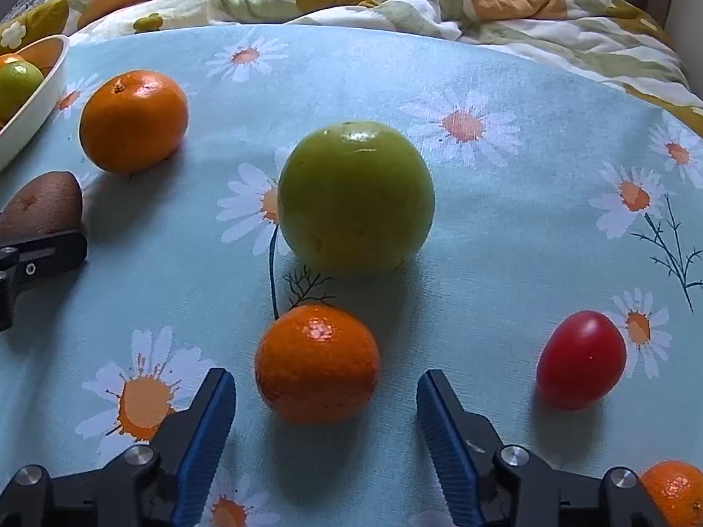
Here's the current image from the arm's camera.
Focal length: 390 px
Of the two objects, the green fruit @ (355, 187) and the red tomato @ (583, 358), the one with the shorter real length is the red tomato.
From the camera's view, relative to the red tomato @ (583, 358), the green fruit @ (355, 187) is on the left.
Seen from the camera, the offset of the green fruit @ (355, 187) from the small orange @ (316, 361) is 0.4 inches right, 1.9 inches up and 0.3 inches forward.
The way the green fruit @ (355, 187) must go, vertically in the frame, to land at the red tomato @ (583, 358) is down.
